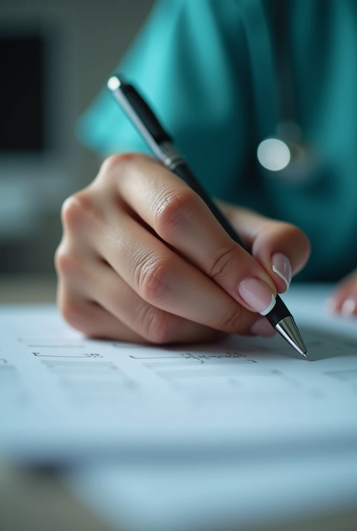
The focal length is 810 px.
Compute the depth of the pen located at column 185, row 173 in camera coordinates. 32.7 centimeters
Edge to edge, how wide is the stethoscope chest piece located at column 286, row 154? 3.8 centimeters
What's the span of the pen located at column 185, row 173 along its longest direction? 14.0 centimeters
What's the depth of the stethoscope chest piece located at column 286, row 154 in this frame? 50.1 centimeters
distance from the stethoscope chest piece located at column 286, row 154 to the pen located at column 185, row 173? 18.9 centimeters
